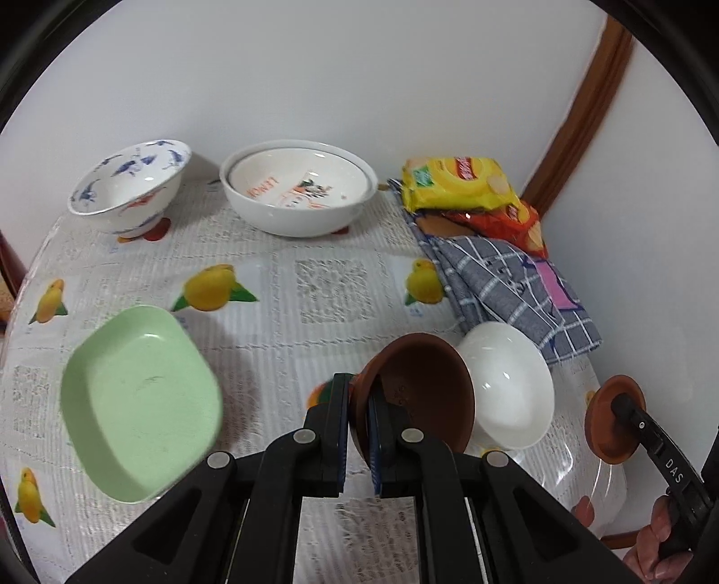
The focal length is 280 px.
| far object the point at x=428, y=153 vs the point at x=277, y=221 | the point at x=428, y=153 |
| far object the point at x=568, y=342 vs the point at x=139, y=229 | the point at x=568, y=342 |
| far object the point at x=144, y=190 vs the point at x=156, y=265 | the point at x=144, y=190 |
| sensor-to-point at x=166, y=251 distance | 26.9cm |
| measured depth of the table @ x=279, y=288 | 27.7cm |
